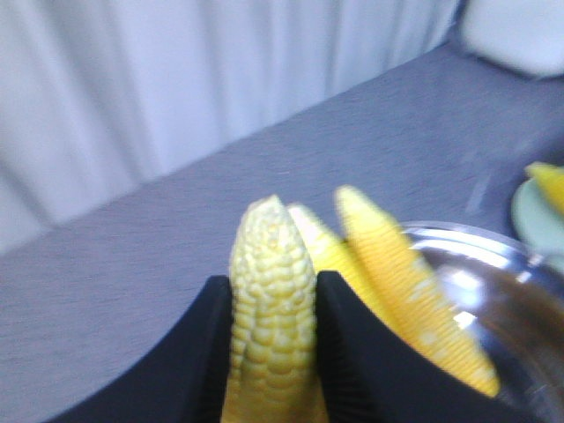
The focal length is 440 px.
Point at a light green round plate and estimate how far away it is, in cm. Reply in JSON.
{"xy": [539, 225], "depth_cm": 50.5}
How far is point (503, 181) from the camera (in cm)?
57.3
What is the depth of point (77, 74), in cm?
44.7
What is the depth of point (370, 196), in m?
0.56
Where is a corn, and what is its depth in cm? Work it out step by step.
Position in the image: (408, 288)
Opposite edges: (389, 309), (435, 279)
Size in pixels = √((435 − 389)² + (309 − 279)²) = 55 px
Physical size ≈ 3.9 cm
Depth = focal length × physical size ÷ size in pixels = 440 × 3.9 ÷ 55 = 31.2 cm
